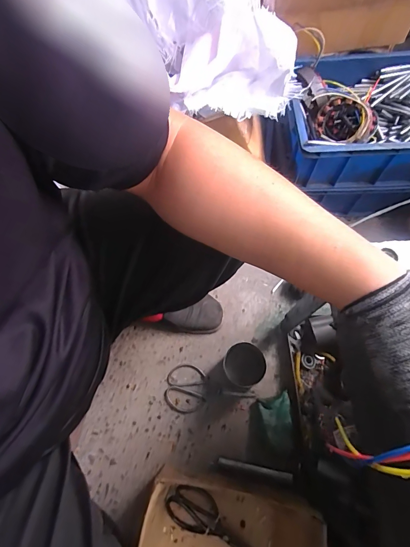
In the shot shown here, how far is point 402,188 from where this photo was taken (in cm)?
81.2

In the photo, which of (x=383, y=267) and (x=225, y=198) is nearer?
(x=383, y=267)

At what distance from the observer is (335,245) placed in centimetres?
26.5

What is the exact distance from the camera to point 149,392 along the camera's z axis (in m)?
0.79

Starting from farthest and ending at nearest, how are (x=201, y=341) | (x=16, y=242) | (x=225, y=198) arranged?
1. (x=201, y=341)
2. (x=225, y=198)
3. (x=16, y=242)

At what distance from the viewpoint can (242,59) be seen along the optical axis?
69.8cm

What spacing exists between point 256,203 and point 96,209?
0.762 ft

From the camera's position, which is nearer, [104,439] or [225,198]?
[225,198]

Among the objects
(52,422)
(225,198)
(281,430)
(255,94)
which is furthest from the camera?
(281,430)

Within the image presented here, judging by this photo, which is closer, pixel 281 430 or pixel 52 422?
pixel 52 422

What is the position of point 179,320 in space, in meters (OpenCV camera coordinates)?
(-0.063, 0.109, 0.787)

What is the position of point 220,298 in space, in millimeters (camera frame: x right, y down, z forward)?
(38, 62, 861)

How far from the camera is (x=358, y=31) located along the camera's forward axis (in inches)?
28.84

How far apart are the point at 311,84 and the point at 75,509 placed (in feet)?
2.86

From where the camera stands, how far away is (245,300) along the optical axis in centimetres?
86.2

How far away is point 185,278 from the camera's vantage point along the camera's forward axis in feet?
1.34

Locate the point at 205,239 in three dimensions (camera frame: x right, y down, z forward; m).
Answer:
(-0.001, -0.036, 0.338)

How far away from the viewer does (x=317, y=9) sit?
0.68 metres

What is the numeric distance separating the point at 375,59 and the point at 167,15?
521mm

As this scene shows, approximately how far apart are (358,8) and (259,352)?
2.563ft

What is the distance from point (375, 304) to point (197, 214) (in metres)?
0.17

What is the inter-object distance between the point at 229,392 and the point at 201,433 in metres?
0.11

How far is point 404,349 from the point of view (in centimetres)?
24.1
